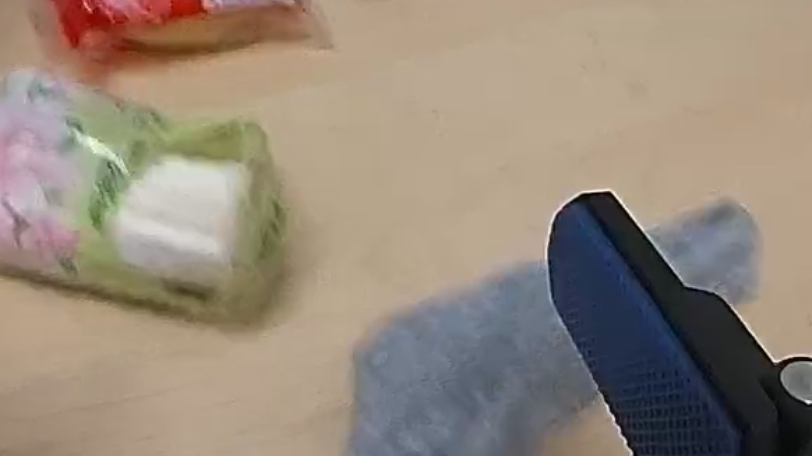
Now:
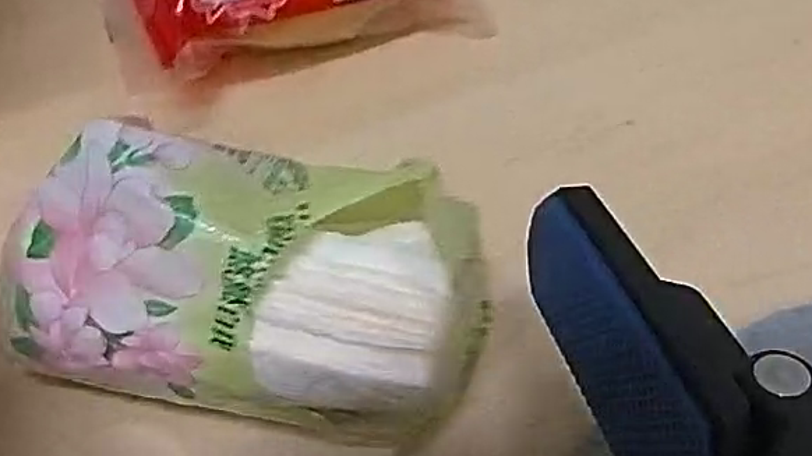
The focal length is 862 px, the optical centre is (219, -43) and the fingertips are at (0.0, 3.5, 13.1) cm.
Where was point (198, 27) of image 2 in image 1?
[99, 21]
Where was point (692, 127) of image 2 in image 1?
[484, 125]
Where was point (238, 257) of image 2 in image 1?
[110, 166]
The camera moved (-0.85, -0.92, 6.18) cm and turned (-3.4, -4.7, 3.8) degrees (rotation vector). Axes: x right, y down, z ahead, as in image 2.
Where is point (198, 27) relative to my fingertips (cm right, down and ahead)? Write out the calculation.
Match in image 1: (99, 21)
Lens distortion: small
Without the rotation = (99, 21) rotated by (3.4, 4.7, -3.8) degrees = (173, -25)
Shift in y = -25 - 27 = -52 px
Pixels from centre = -25 - (-43) = 18 px
Depth = (focal length * move down - pixels from centre * move ahead) / shift = (862 * (-0.92) - 18 * 6.18) / (-52) = (-793.04 - 111.24) / (-52) = -904.28 / (-52) = 17.4 cm
Right of the camera = (x - centre x) * depth / focal length = (198 - 219) * 17.4 / 862 = -0.4 cm
Down from the camera = (y - centre y) * depth / focal length = (27 - (-43)) * 17.4 / 862 = 1.4 cm
From the fingertips = (right, down, depth) - fingertips = (-0.4, 1.4, 17.4) - (0.0, 3.5, 13.1) = (-0.4, -2.1, 4.3) cm
Would closing now pinch that exact spot? no
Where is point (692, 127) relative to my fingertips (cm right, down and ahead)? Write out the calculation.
Match in image 1: (484, 125)
Lens distortion: too large to triangulate
Estimated depth ~ 17.2 cm
Right of the camera ~ 10.8 cm
Down from the camera ~ 3.9 cm
From the fingertips = (right, down, depth) - fingertips = (10.8, 3.9, 17.2) - (0.0, 3.5, 13.1) = (10.8, 0.4, 4.1) cm
Would closing now pinch that exact spot? no
